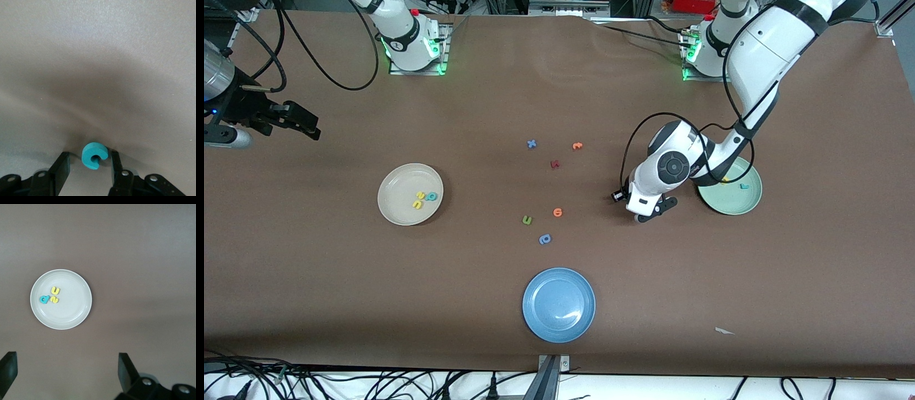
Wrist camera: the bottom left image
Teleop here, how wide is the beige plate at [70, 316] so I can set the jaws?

Around 7.8 inches across.

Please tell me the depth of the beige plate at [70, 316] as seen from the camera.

The beige plate at [70, 316] sits about 22.9 inches away.

